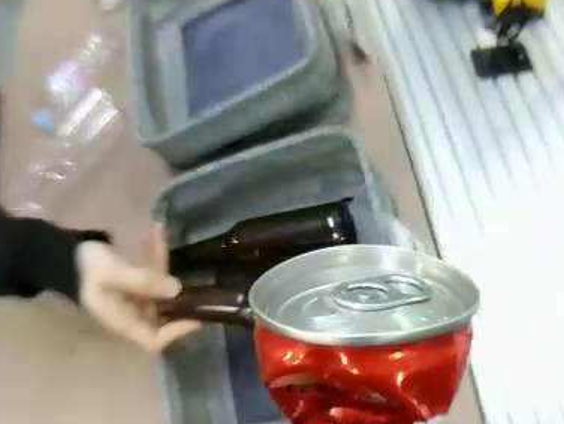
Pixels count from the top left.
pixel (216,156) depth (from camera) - 61.8 cm
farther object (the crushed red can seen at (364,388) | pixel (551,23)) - pixel (551,23)
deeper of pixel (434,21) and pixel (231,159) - pixel (434,21)
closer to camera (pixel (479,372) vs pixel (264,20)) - pixel (479,372)
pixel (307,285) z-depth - 13.1 cm
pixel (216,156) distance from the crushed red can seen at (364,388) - 52.8 cm
